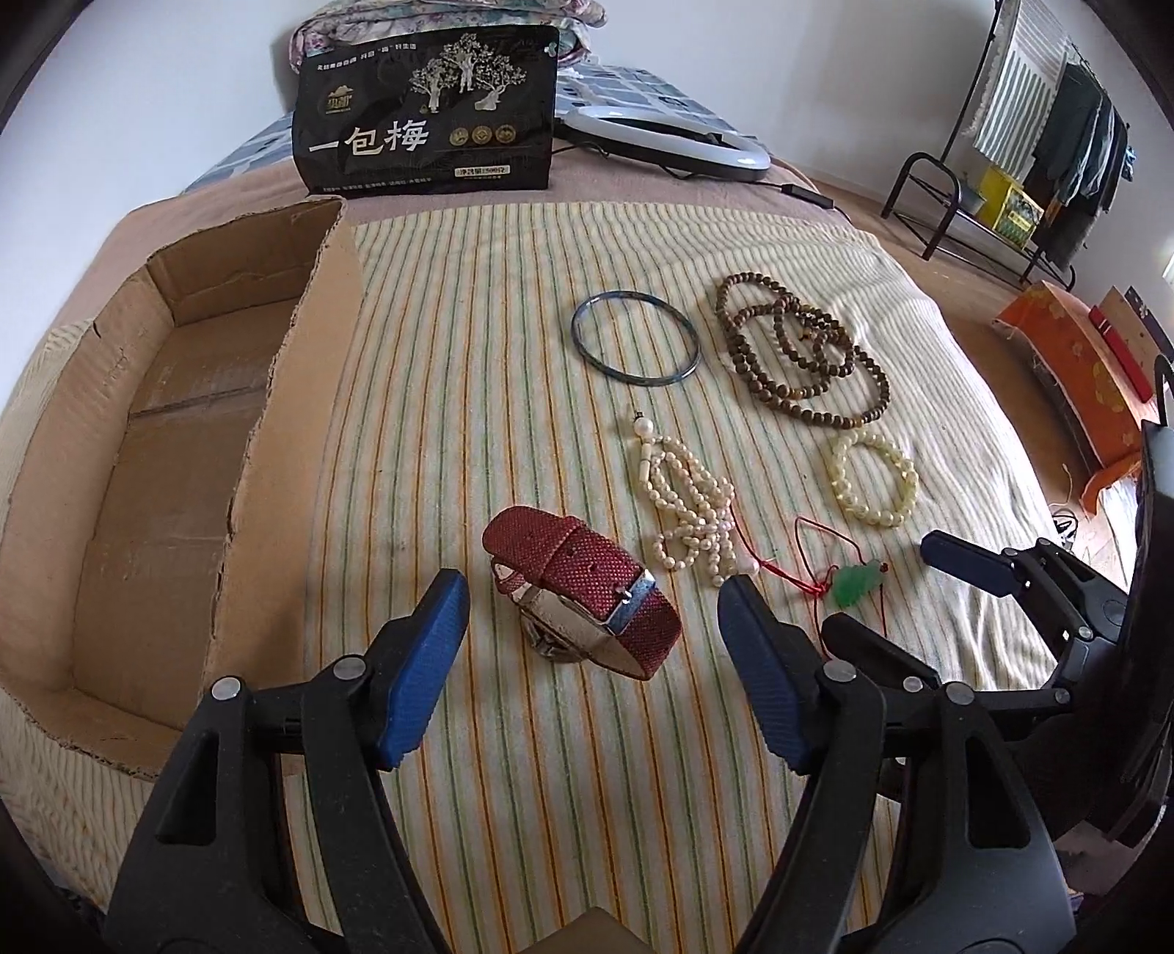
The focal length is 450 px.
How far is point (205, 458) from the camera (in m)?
0.16
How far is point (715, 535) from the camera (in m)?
0.17
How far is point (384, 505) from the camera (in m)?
0.17
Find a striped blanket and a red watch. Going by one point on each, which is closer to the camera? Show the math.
Striped blanket: pixel (514, 771), depth ≈ 12.1 cm
Red watch: pixel (580, 595), depth ≈ 8.7 cm
Compare the depths: 8.7 < 12.1
Closer to the camera: red watch
